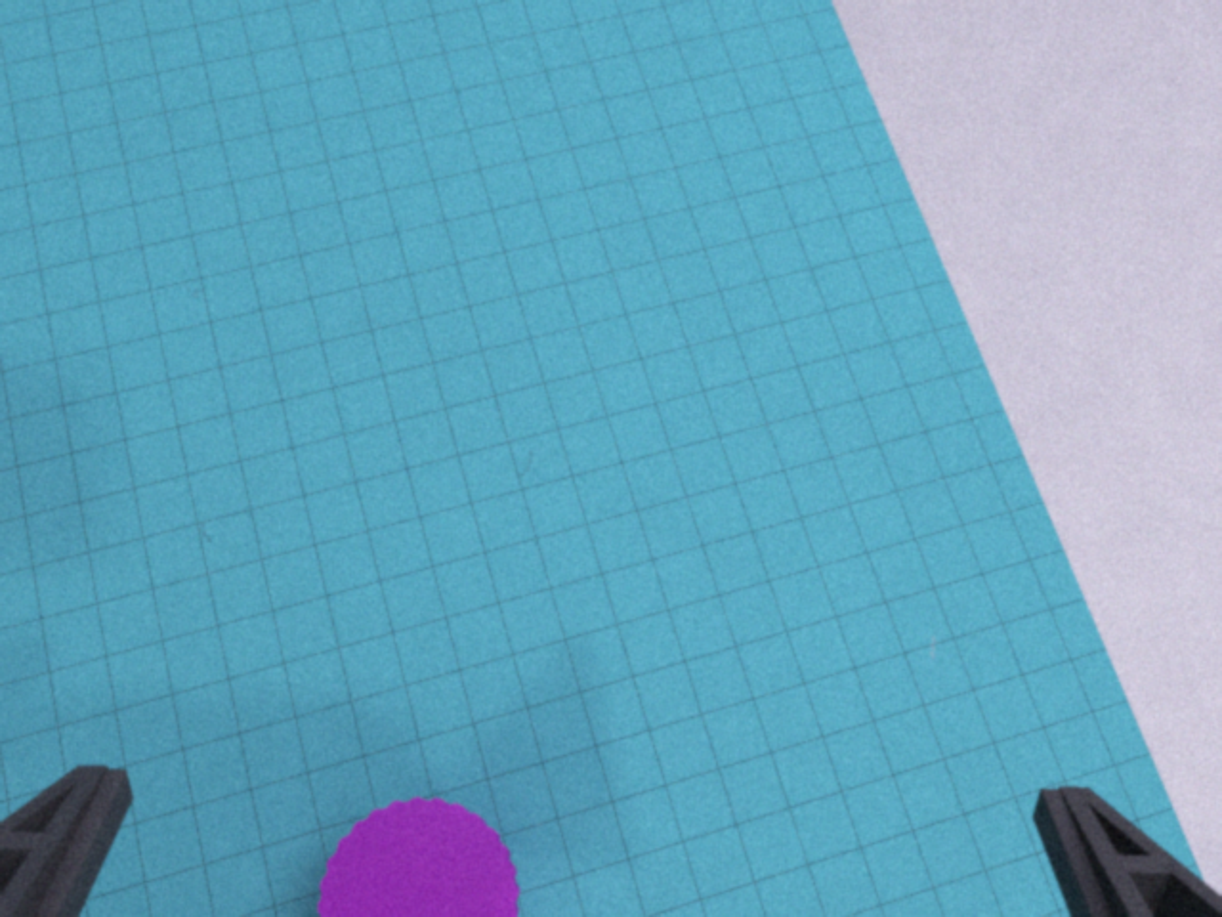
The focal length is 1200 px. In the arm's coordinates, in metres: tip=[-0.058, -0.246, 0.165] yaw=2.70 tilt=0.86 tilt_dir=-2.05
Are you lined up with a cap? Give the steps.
Cap: pixel (421, 866)
Spot straight below the gripper: (564, 824)
Offset right in the image ≈ -0.026 m
Offset up in the image ≈ -0.009 m
Image right, in the arm's axes = (cos(yaw), sin(yaw)) = (cos(2.70), sin(2.70)) = (-0.904, 0.427)
Image up, in the arm's axes = (-sin(yaw), cos(yaw)) = (-0.427, -0.904)
Move = offset right × image right + offset up × image up = -0.026 × (-0.904, 0.427) + (-0.009) × (-0.427, -0.904) = (0.027, -0.003) m
New position = tip + move = (-0.058, -0.246) + (0.027, -0.003) = (-0.031, -0.249) m
Length of the move = √(0.027² + (-0.003)²) = 0.027 m
Lined up (within 0.02 m)? 0.027 ≥ 0.02, so no
